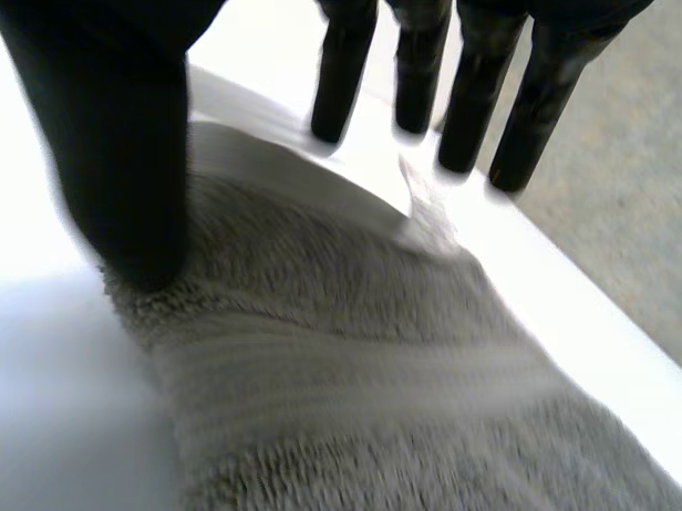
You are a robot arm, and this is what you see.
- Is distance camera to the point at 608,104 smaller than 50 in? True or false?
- true
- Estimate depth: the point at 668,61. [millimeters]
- 567 mm
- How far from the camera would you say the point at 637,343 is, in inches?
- 19.2 in
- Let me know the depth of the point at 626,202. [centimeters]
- 58.0 cm
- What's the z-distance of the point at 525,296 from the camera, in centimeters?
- 40.5 cm
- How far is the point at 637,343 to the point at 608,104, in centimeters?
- 34.4 cm
